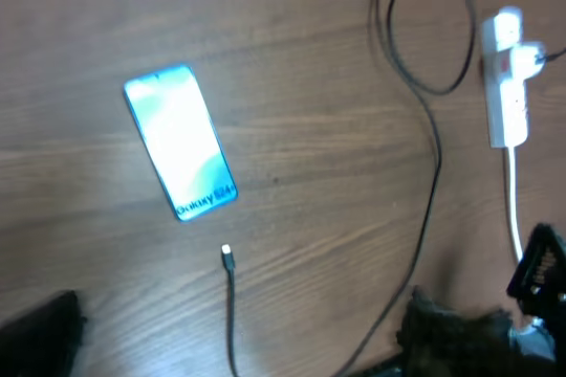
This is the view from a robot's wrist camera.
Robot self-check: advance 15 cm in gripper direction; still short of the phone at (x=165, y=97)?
Yes.
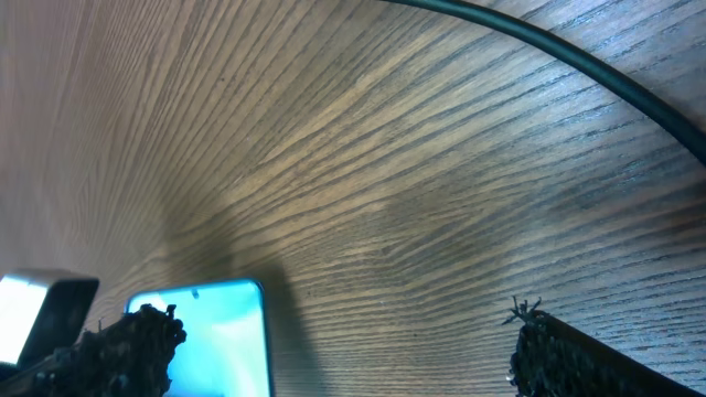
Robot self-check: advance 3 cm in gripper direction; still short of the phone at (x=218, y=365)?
Yes.
